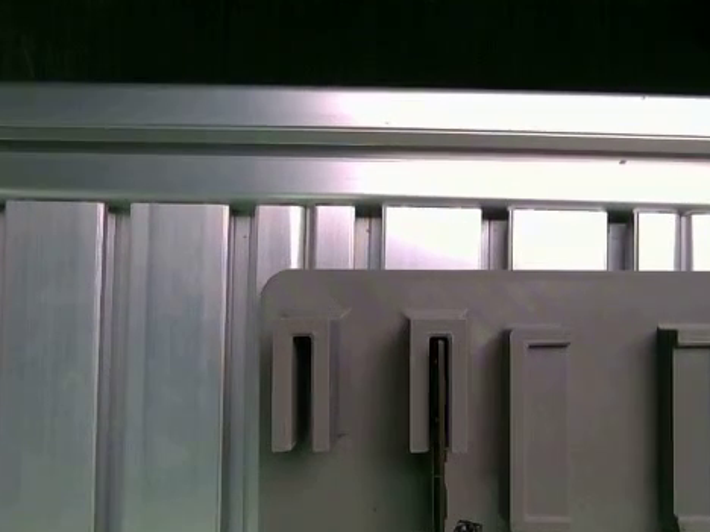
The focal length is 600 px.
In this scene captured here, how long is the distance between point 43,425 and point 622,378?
0.18 meters

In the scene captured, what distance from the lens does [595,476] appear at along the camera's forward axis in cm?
17.1

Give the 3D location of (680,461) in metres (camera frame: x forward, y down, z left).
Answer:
(0.161, 0.056, -0.093)

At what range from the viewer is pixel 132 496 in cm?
18.6

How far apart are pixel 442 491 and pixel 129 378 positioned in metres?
0.10

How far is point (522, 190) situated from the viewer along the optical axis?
0.19 m

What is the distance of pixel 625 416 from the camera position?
172 millimetres

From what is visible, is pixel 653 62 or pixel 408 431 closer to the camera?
pixel 408 431

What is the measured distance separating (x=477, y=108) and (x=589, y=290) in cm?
6.6

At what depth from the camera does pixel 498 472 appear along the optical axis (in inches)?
6.81

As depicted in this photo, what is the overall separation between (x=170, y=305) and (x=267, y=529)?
74 millimetres

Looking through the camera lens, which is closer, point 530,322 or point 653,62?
point 530,322

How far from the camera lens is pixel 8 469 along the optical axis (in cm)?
18.8

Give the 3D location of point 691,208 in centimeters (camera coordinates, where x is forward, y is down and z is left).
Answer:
(18.3, -1.8, -10.6)

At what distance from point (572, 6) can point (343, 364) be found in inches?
35.81

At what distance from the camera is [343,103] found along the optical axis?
0.624 ft

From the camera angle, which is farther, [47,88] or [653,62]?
[653,62]

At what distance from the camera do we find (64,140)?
7.72 inches

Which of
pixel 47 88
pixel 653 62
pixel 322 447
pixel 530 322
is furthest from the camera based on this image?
pixel 653 62

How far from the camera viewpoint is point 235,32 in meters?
0.93

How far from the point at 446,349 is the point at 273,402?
1.94 inches

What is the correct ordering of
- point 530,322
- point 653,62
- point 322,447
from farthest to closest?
point 653,62 → point 530,322 → point 322,447

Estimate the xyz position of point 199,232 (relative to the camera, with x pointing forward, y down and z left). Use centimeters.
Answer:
(19.1, -1.0, 4.8)
